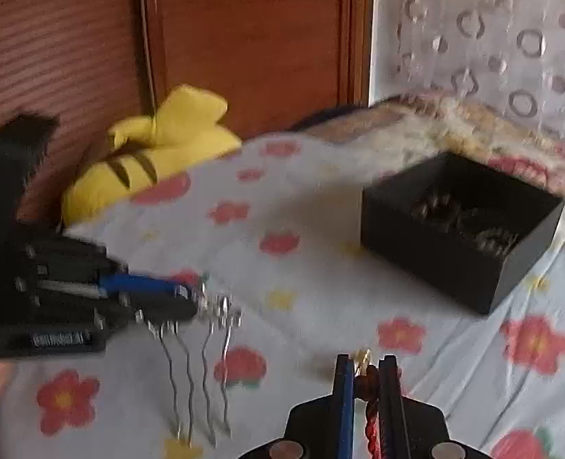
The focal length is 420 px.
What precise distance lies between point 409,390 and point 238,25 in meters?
1.033

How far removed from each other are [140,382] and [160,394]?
0.019m

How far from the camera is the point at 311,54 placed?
126.1 cm

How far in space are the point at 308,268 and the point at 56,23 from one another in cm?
78.8

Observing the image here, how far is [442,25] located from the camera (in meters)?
1.934

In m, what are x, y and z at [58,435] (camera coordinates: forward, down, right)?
(0.227, 0.128, -0.155)

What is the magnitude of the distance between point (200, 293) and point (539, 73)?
2031mm

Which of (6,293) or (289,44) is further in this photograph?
(289,44)

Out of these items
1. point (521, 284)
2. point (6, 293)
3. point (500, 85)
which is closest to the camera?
point (6, 293)

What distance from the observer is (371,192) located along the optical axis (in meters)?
0.334

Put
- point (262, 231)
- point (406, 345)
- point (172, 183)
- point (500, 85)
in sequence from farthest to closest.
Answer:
point (500, 85), point (172, 183), point (262, 231), point (406, 345)

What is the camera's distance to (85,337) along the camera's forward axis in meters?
0.194

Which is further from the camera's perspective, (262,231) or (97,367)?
(262,231)

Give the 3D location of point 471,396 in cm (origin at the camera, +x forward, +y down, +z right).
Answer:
(22.5, 10.2, 11.3)

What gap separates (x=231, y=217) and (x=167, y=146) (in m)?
0.446

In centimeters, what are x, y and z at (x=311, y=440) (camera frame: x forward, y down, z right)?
(8.3, 4.5, 0.5)

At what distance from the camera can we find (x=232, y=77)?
108.3 cm

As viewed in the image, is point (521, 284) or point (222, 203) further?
point (222, 203)

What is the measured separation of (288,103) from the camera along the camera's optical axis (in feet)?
4.178

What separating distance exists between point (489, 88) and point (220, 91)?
1.514 m

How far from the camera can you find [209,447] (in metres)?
0.218

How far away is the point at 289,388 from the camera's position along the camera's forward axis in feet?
0.816

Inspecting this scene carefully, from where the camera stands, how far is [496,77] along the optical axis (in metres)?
1.855
